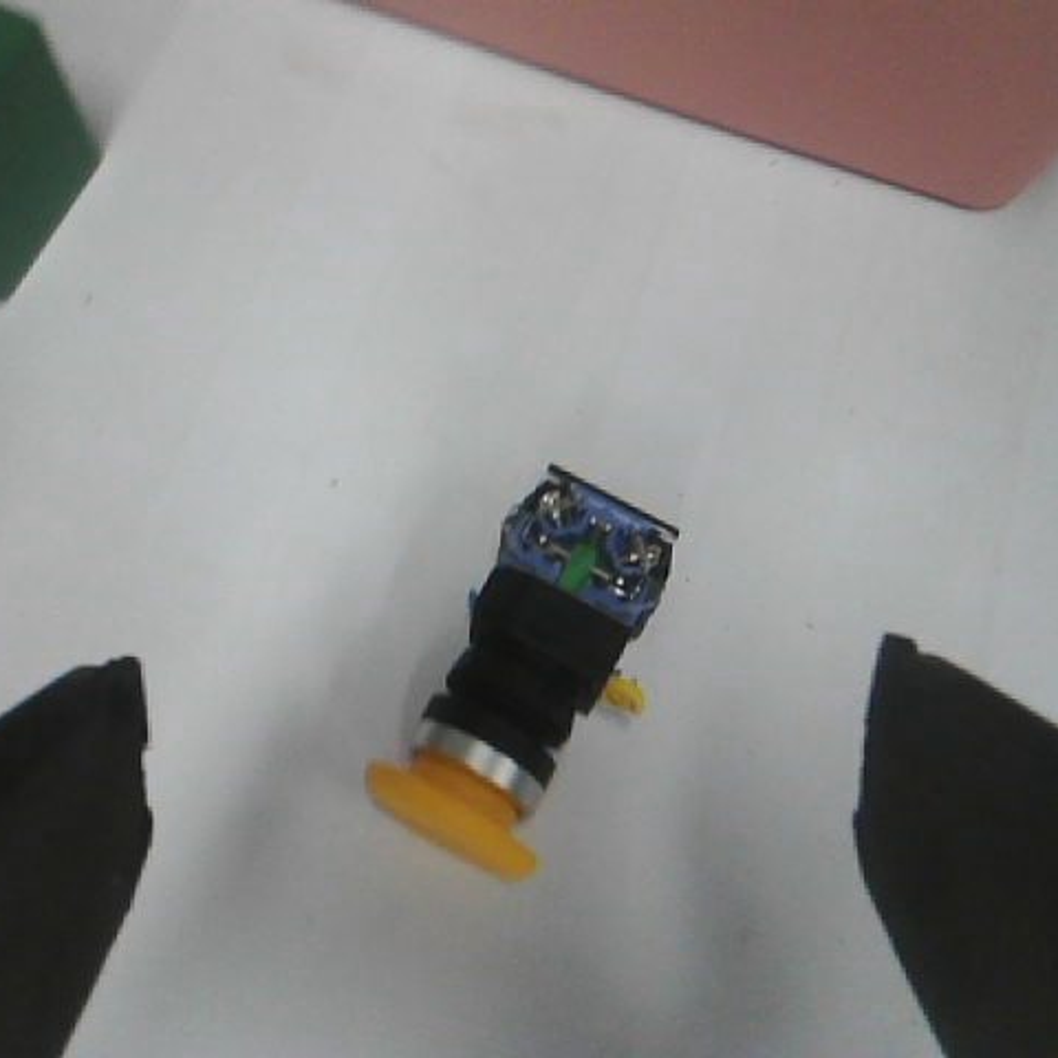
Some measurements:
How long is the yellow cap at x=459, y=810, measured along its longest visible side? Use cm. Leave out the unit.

3.6

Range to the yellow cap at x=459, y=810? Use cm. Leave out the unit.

20.6

